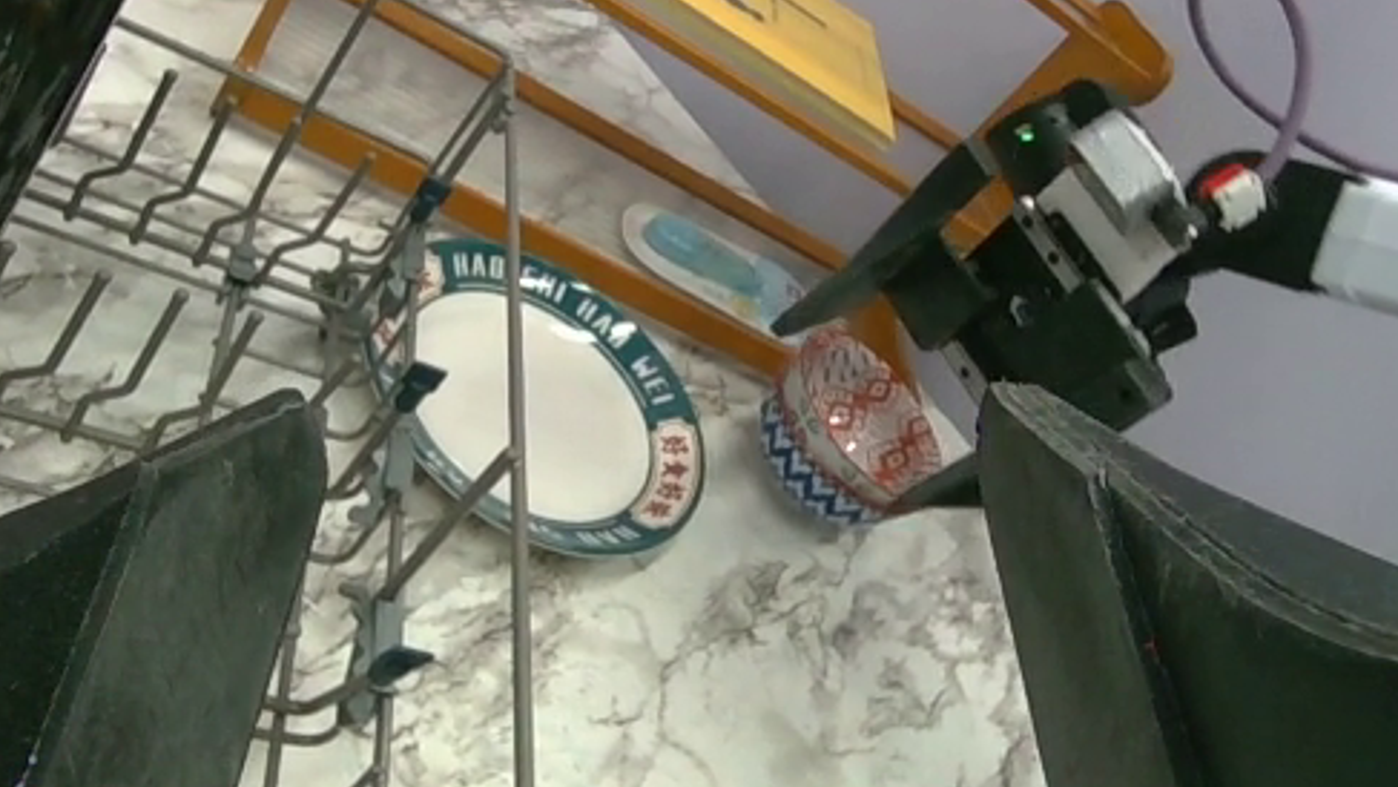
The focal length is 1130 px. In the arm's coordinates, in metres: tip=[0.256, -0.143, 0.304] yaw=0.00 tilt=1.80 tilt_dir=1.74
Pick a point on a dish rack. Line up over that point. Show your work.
Dish rack: pixel (242, 257)
Where the gripper would land: below the image
Offset right in the image ≈ -0.058 m
Offset up in the image ≈ 0.296 m
Image right, in the arm's axes = (cos(yaw), sin(yaw)) = (cos(0.00), sin(0.00)) = (1.000, 0.000)
Image up, in the arm's axes = (-sin(yaw), cos(yaw)) = (0.000, 1.000)
Move = offset right · image right + offset up · image up = -0.058 · (1.000, 0.000) + 0.296 · (0.000, 1.000) = (-0.058, 0.296) m
New position = tip + move = (0.256, -0.143) + (-0.058, 0.296) = (0.198, 0.153) m
Length of the move = √((-0.058)² + 0.296²) = 0.302 m
Lined up to begin with (within 0.02 m)? 0.302 ≥ 0.02, so no
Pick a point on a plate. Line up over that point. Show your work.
Plate: pixel (24, 38)
Where the gripper would land: below the image
Offset right in the image ≈ -0.121 m
Offset up in the image ≈ 0.133 m
Image right, in the arm's axes = (cos(yaw), sin(yaw)) = (cos(0.00), sin(0.00)) = (1.000, 0.000)
Image up, in the arm's axes = (-sin(yaw), cos(yaw)) = (0.000, 1.000)
Move = offset right · image right + offset up · image up = -0.121 · (1.000, 0.000) + 0.133 · (0.000, 1.000) = (-0.121, 0.133) m
New position = tip + move = (0.256, -0.143) + (-0.121, 0.133) = (0.135, -0.010) m
Length of the move = √((-0.121)² + 0.133²) = 0.180 m
Lined up to begin with (within 0.02 m)? 0.180 ≥ 0.02, so no
